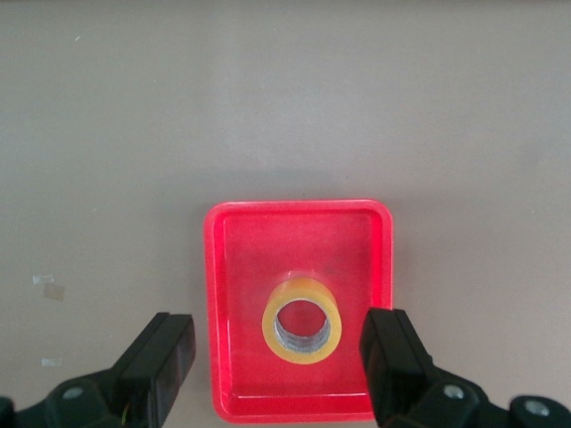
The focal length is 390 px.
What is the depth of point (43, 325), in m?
0.58
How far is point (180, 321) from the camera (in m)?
0.18
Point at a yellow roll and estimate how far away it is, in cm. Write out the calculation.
Location: (301, 350)
Opposite edges: (301, 277), (301, 363)
Apparent span = 363 - 277 = 86 px
Physical span ≈ 12.0 cm
Distance = focal length × physical span / apparent span = 390 × 12.0 / 86 = 54.4 cm
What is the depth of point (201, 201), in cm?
56.4
